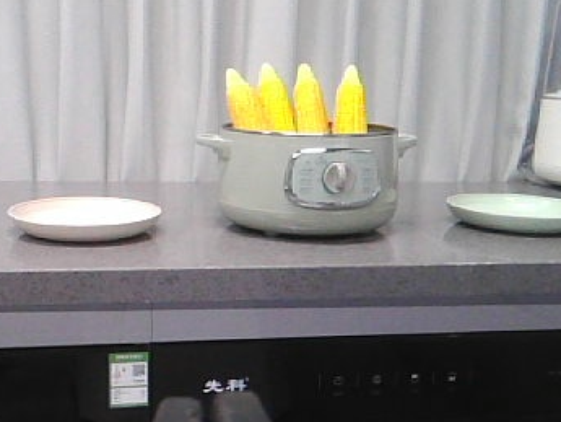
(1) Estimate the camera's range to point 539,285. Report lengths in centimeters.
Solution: ~97.2 centimeters
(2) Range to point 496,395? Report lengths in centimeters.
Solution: ~100.3 centimeters
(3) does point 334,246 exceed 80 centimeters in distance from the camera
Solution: yes
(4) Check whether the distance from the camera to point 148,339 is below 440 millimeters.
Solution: no
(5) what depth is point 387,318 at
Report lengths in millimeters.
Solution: ~946 millimeters
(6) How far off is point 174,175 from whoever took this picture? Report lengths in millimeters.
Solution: ~1494 millimeters
